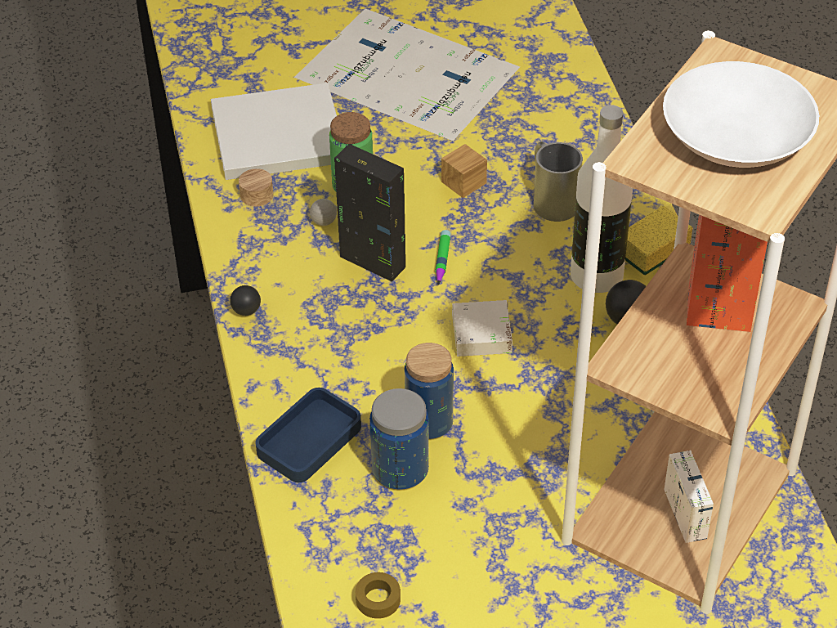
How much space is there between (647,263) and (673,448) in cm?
32.6

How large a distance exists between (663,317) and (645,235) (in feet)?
1.67

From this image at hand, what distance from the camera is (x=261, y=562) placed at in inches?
131.02

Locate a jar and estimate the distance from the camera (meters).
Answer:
(399, 438), 2.217 meters

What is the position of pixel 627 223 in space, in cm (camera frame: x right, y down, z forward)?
(28.7, -12.4, 245.9)

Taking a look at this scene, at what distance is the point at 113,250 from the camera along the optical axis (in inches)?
153.34

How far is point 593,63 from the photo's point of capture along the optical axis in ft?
9.46

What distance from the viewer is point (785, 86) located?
181.8cm

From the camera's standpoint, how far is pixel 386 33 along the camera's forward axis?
2939 mm

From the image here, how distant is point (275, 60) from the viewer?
2.90m

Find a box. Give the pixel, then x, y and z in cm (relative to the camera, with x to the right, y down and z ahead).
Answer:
[481, 328], at (8.7, 2.0, 245.1)

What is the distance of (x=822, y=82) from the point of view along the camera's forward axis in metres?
1.87

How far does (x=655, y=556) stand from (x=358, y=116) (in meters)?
0.81

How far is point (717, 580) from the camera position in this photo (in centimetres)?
211.5

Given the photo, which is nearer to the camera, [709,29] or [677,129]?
[677,129]

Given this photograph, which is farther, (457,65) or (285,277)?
(457,65)

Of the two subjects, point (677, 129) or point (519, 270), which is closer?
point (677, 129)

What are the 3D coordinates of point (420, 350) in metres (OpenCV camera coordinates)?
(0.003, 0.047, 2.286)
